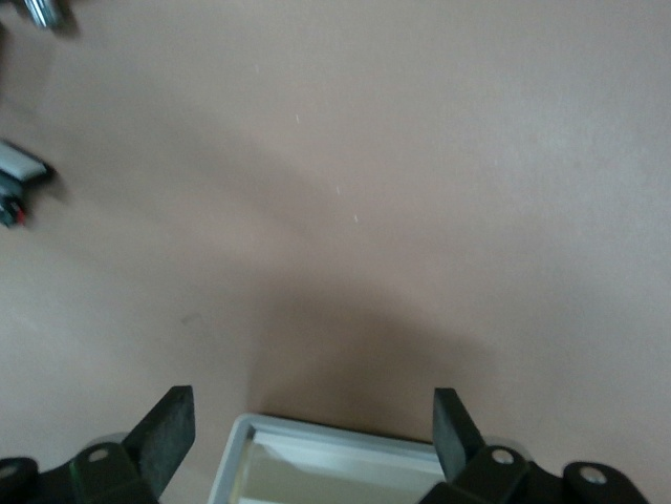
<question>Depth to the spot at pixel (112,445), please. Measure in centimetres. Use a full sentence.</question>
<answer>In camera coordinates, the spot at pixel (112,445) has a depth of 10.9 centimetres.</answer>
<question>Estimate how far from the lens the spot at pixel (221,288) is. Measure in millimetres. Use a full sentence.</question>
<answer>The estimated depth of the spot at pixel (221,288) from the camera is 345 millimetres.</answer>
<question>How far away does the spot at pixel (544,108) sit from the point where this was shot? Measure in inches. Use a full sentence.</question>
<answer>Seen from the camera, the spot at pixel (544,108) lies at a depth of 10.7 inches.</answer>
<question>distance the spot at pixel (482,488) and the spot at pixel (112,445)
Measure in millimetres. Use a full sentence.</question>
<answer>From the spot at pixel (482,488) to the spot at pixel (112,445) it is 96 millimetres.</answer>
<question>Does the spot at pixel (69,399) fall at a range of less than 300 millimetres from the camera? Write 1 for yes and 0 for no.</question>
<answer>0</answer>
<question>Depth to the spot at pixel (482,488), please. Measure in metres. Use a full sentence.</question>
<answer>From the lens, the spot at pixel (482,488) is about 0.091 metres away.</answer>
